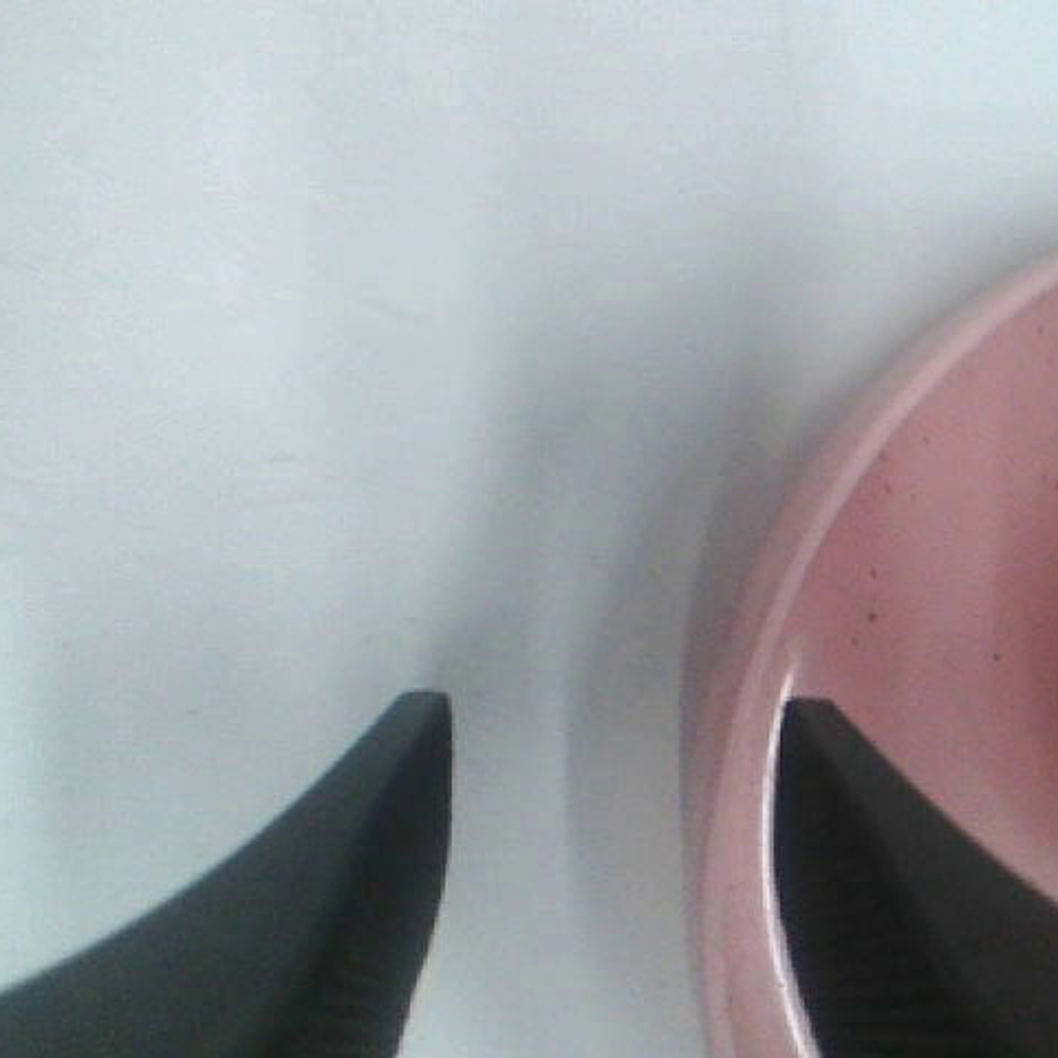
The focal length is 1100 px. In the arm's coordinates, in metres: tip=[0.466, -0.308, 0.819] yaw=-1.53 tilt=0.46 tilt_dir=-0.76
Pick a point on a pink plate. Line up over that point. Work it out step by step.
Pink plate: at (913, 596)
Going straight down, the gripper lands at: (528, 724)
Error right in the picture ≈ 0.059 m
Error up in the picture ≈ 0.019 m
Picture right, in the arm's axes = (cos(yaw), sin(yaw)) = (cos(-1.53), sin(-1.53)) = (0.041, -0.999)
Picture up, in the arm's axes = (-sin(yaw), cos(yaw)) = (0.999, 0.041)
Move = error right × picture right + error up × picture up = 0.059 × (0.041, -0.999) + 0.019 × (0.999, 0.041) = (0.021, -0.058) m
New position = tip + move = (0.466, -0.308) + (0.021, -0.058) = (0.487, -0.366) m
Length of the move = √(0.021² + (-0.058)²) = 0.062 m
Lined up already (within 0.02 m)? 0.062 ≥ 0.02, so no
